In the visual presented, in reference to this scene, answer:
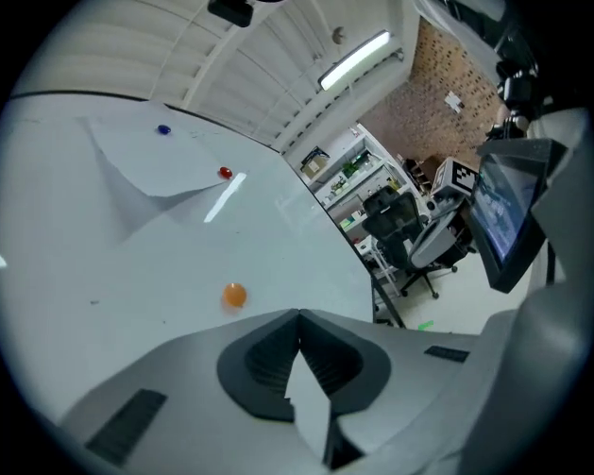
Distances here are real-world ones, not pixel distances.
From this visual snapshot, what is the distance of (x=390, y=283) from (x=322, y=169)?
1.934 meters

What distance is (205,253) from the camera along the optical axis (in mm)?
168

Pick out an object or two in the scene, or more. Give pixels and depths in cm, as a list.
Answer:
- orange magnet (233, 296): 16.0 cm

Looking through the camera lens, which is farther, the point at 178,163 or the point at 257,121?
the point at 257,121

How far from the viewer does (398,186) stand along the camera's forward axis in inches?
67.45

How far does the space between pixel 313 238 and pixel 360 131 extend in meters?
2.117

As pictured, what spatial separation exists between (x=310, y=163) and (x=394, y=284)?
2.162 m

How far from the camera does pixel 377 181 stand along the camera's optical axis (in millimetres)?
2015

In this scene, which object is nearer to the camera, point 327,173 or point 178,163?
point 178,163

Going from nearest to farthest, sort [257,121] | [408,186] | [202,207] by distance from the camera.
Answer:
[202,207], [408,186], [257,121]

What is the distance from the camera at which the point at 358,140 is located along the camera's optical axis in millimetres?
1706

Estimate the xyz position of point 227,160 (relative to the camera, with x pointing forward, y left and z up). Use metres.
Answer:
(0.328, 0.184, 0.204)

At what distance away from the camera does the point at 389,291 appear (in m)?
1.754

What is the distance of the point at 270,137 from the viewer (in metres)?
2.184

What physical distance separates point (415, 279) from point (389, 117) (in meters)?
5.280

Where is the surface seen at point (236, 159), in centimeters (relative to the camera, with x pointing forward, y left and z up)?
(36.7, 17.6, 22.8)

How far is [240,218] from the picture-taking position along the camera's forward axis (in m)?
0.254

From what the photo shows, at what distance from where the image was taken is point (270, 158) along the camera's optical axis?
60.1cm
